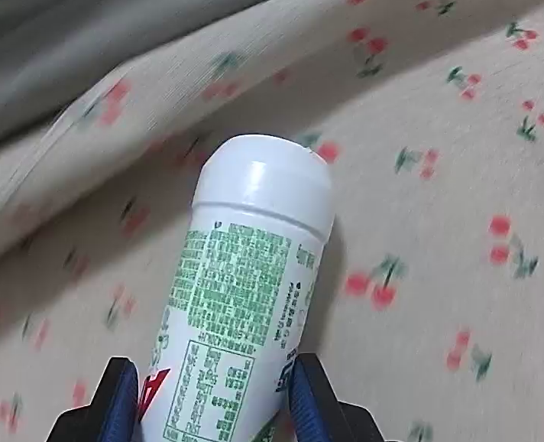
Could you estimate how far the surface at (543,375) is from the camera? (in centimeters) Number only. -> 11.4
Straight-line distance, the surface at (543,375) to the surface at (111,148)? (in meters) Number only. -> 0.142
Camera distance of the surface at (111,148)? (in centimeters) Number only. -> 13.2
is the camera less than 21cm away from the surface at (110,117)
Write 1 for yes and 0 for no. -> 1
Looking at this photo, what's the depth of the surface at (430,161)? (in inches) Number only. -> 5.4
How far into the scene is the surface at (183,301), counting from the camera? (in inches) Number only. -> 4.1
